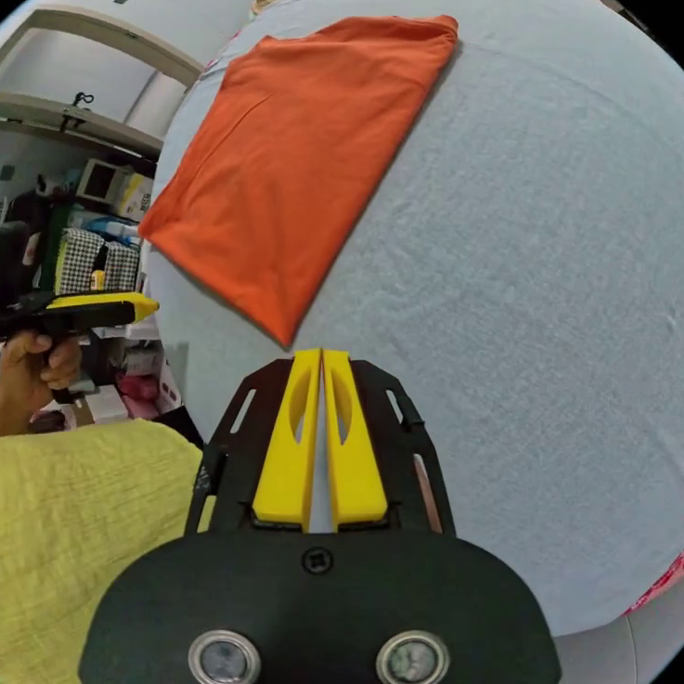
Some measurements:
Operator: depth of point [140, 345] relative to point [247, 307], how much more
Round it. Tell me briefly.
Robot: About 2.00 metres further away.
